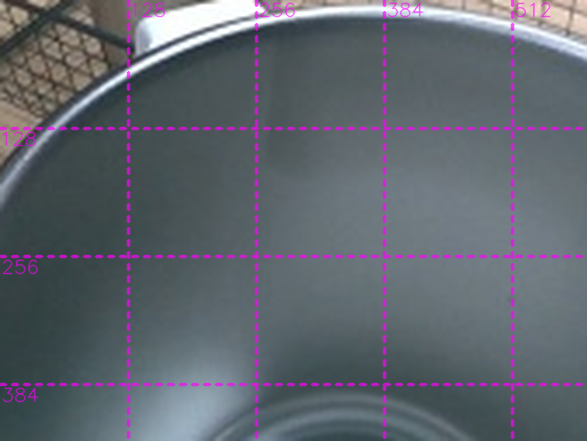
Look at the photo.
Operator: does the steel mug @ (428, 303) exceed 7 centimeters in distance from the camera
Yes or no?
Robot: yes
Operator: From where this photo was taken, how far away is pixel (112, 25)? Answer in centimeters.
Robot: 31.6
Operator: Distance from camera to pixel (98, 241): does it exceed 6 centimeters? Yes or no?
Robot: yes
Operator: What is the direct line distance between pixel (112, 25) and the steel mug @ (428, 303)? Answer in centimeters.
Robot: 25.0
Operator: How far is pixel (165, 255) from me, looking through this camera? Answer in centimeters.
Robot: 9.4
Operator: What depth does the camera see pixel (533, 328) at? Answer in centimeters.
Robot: 9.9
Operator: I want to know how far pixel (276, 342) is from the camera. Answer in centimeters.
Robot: 10.8
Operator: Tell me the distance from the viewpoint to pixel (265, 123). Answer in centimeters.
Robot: 9.2
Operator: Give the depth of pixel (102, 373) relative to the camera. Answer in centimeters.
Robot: 9.0
